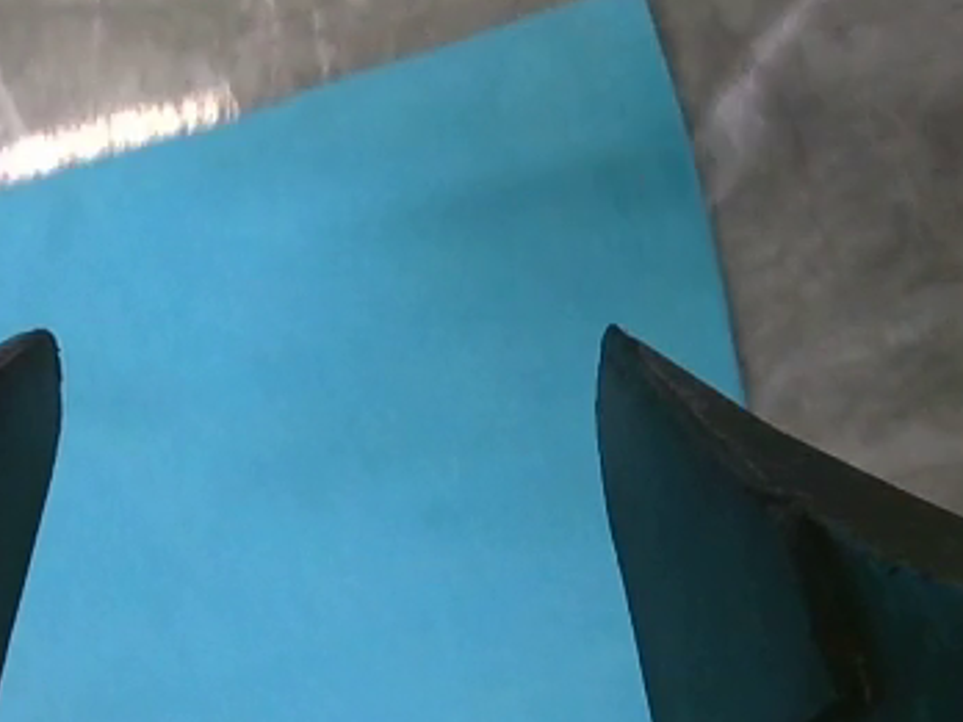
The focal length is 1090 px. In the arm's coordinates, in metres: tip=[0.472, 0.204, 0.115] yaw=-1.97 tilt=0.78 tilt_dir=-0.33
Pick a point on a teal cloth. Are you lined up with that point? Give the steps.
Teal cloth: at (325, 651)
Spot straight below the gripper: (373, 271)
Error right in the image ~ -0.012 m
Error up in the image ~ -0.091 m
Image right, in the arm's axes = (cos(yaw), sin(yaw)) = (cos(-1.97), sin(-1.97)) = (-0.389, -0.921)
Image up, in the arm's axes = (-sin(yaw), cos(yaw)) = (0.921, -0.389)
Move = error right * image right + error up * image up = -0.012 * (-0.389, -0.921) + (-0.091) * (0.921, -0.389) = (-0.079, 0.046) m
New position = tip + move = (0.472, 0.204) + (-0.079, 0.046) = (0.393, 0.250) m
Distance to move = sqrt((-0.079)**2 + 0.046**2) = 0.091 m
Lined up (within 0.02 m)? 0.091 >= 0.02, so no
